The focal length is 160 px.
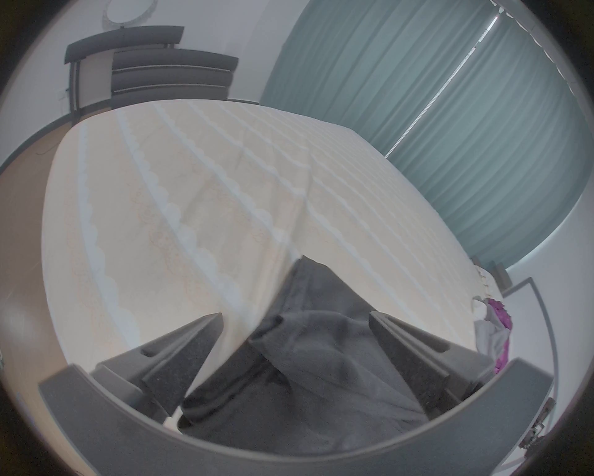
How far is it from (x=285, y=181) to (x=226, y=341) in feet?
0.68

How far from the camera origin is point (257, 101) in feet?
5.22

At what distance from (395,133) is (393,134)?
2.0 centimetres

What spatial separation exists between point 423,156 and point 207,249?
5.314ft

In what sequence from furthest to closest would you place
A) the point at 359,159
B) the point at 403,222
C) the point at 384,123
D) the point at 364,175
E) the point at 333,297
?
the point at 384,123 → the point at 359,159 → the point at 364,175 → the point at 403,222 → the point at 333,297

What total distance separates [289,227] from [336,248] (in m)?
0.07

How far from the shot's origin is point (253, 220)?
0.17 m

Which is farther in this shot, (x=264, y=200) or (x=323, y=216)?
(x=323, y=216)

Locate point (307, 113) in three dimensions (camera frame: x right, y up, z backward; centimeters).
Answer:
(11.3, 132.5, -143.8)

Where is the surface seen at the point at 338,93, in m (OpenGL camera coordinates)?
(0.402, 1.368, -1.163)

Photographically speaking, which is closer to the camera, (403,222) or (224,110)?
(224,110)

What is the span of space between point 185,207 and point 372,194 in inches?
15.07

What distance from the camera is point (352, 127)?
127.3 cm

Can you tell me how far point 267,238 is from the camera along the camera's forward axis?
0.16m

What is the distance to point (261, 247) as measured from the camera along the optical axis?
0.15 metres

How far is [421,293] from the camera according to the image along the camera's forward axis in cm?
23.8

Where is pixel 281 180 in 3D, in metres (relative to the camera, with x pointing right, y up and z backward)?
(-0.021, 0.085, -0.227)

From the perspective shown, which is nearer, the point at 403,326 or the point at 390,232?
the point at 403,326

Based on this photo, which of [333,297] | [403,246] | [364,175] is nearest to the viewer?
[333,297]

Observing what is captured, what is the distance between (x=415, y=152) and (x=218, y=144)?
152.7 cm

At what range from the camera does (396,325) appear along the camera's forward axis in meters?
0.07

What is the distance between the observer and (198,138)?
0.20 meters

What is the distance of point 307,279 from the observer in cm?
14.7
